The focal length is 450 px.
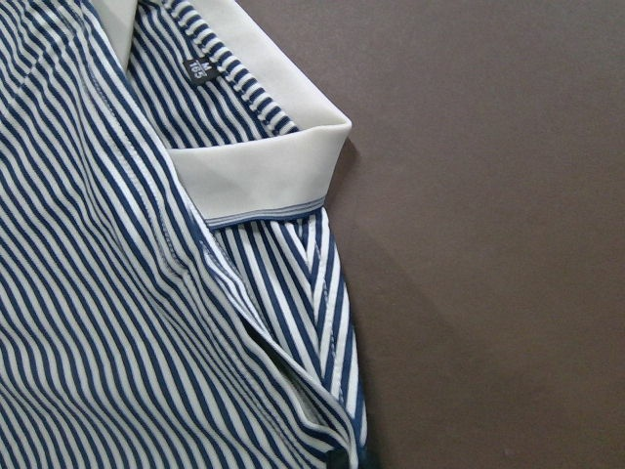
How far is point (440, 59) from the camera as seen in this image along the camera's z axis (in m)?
0.214

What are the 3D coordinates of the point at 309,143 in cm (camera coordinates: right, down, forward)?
(-0.2, -4.1, 20.4)

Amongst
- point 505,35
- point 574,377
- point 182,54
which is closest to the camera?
point 574,377

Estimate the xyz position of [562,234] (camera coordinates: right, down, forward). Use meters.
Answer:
(0.106, 0.000, 0.193)

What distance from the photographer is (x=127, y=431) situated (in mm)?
200

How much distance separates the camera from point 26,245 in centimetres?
22.8

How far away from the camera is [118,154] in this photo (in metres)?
0.206

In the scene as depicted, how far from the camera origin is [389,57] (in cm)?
21.9

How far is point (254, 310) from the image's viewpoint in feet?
0.601

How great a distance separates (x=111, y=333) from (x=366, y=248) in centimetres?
12.4

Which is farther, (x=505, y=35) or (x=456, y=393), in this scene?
(x=505, y=35)

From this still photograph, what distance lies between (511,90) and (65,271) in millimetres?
229

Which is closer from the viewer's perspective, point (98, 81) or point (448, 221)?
point (448, 221)

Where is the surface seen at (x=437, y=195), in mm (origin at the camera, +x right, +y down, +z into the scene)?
(56, -17, 204)

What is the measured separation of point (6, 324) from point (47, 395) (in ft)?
0.138

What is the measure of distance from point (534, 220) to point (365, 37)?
11.8 centimetres

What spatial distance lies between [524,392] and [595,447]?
0.033 metres

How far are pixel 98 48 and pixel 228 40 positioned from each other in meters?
0.065

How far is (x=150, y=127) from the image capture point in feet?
0.699

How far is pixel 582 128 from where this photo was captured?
0.653ft

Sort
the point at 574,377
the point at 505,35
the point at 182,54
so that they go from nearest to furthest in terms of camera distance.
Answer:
the point at 574,377
the point at 505,35
the point at 182,54

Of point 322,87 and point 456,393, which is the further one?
point 322,87

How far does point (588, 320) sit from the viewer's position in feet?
0.610
